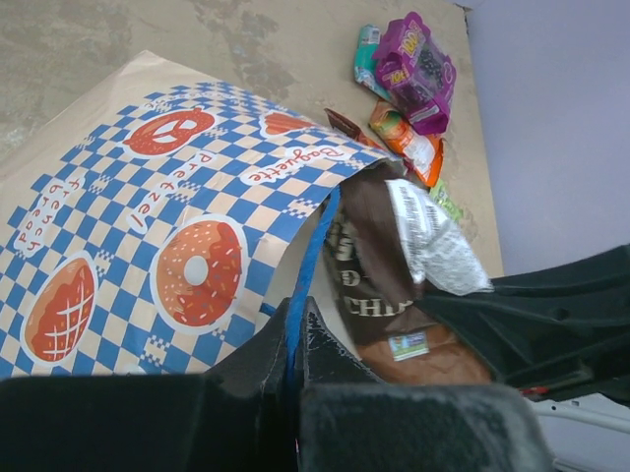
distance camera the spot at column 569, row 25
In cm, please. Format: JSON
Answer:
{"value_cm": 73.7}
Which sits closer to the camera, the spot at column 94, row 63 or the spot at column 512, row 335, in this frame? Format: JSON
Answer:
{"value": "spot at column 512, row 335"}
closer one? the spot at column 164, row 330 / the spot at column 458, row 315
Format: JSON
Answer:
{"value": "spot at column 164, row 330"}
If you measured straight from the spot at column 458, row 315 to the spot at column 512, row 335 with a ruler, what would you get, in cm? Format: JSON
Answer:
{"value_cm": 3.5}
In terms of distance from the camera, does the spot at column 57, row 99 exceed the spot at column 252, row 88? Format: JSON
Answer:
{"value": false}
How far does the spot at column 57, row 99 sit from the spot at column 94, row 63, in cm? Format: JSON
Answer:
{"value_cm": 6.1}
